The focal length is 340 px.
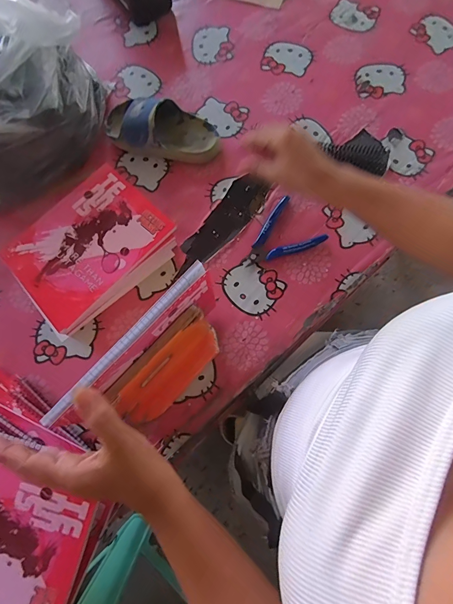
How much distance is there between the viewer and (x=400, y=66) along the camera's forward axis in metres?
0.567

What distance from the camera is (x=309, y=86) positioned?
1.830ft

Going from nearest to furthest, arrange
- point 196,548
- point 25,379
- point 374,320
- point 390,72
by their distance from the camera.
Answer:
point 196,548 < point 25,379 < point 390,72 < point 374,320

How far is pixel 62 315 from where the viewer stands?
43.7cm

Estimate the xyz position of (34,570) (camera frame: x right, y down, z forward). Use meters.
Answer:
(-0.186, 0.261, 0.329)

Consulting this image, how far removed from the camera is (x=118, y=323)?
469 millimetres

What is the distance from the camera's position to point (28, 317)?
0.475m

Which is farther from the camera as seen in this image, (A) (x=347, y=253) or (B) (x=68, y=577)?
(A) (x=347, y=253)

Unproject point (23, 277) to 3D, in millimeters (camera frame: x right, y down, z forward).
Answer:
(-273, -33, 454)

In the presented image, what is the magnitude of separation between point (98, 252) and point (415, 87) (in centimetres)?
56.8

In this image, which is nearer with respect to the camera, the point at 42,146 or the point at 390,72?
the point at 42,146

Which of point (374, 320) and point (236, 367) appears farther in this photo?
point (374, 320)

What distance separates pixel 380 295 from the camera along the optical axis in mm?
1356

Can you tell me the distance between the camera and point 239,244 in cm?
49.2

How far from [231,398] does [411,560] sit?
30.5cm

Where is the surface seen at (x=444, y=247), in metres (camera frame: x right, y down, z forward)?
(0.225, -0.056, 0.349)

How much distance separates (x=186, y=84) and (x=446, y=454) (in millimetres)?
619

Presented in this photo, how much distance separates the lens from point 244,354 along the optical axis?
45.3cm

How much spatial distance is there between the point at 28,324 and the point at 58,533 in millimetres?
264

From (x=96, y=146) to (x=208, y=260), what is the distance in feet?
0.851

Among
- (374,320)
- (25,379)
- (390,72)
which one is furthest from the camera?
(374,320)

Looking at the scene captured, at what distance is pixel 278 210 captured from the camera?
489mm

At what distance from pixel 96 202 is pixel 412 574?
19.55 inches
